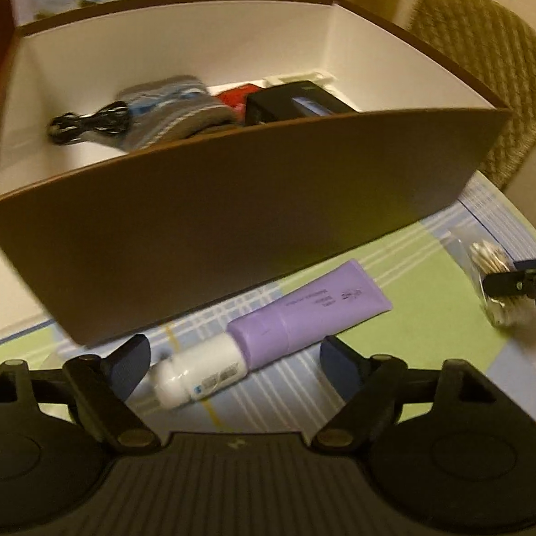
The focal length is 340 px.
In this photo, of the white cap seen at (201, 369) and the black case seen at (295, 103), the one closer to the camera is the white cap.
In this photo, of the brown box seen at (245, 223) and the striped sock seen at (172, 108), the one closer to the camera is the brown box.
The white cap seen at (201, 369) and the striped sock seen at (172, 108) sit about 19.1 cm from each other.
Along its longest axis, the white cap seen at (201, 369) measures 4.7 cm.
